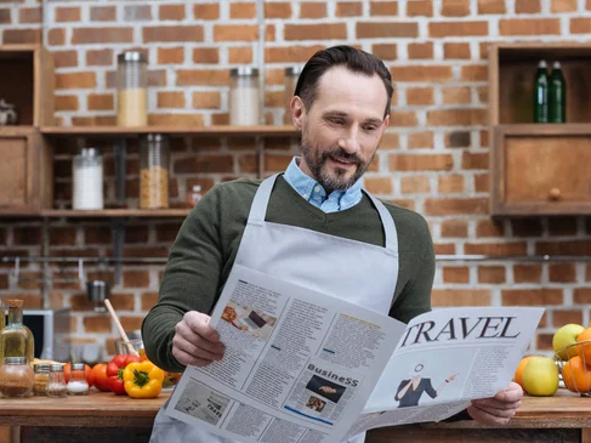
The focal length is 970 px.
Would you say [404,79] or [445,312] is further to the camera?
[404,79]

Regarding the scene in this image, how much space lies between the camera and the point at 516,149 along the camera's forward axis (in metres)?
3.53

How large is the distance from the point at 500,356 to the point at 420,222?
17.9 inches

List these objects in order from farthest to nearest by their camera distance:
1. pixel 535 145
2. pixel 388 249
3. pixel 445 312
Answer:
pixel 535 145
pixel 388 249
pixel 445 312

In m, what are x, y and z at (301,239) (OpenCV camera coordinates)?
(0.01, 0.04, 1.89)

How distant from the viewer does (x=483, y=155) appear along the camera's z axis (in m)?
3.78

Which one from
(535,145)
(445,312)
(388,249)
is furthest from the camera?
(535,145)

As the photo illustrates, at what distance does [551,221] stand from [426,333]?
2.36 m

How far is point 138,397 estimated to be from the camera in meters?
2.13

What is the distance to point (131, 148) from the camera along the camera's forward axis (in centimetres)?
385

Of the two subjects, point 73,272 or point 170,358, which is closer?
point 170,358

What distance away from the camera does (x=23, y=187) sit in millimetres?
3588

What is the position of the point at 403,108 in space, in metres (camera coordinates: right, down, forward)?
(0.42, -0.44, 3.79)

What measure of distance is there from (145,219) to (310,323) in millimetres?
2475

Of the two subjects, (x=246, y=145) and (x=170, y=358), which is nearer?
(x=170, y=358)

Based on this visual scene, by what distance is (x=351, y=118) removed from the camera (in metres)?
1.83

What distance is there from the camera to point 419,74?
3.79 meters

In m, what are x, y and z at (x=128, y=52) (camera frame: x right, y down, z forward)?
(-0.63, -0.63, 3.65)

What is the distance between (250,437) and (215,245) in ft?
1.36

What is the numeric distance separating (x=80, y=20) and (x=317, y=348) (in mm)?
2745

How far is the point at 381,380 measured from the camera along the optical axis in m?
1.52

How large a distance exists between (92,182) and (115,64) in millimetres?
521

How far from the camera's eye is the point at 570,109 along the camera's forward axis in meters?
3.74
